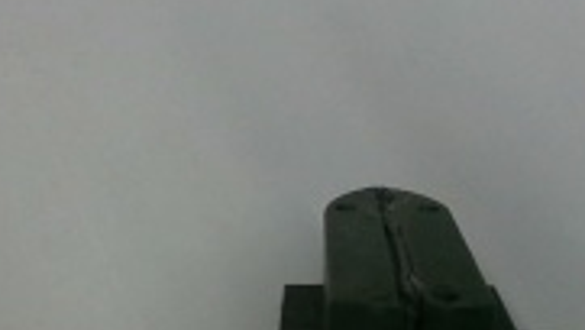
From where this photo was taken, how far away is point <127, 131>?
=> 130 millimetres
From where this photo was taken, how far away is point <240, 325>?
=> 115 millimetres
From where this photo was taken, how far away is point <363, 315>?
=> 76 millimetres
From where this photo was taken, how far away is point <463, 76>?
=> 133 millimetres
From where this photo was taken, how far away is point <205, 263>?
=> 119 millimetres
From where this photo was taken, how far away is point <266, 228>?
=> 122 millimetres
